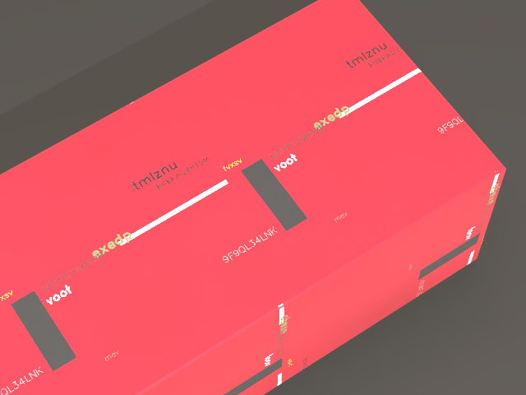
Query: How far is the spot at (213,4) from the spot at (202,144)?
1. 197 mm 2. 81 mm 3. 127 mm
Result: 3
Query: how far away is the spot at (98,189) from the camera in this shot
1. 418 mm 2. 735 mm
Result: 1
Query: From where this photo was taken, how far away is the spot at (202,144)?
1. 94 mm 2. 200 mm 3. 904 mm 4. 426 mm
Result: 4
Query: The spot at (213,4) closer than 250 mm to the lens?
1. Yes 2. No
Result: 2
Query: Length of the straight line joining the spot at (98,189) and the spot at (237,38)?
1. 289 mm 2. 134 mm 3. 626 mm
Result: 2
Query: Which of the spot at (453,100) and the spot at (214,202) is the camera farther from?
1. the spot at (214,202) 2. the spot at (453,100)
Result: 2
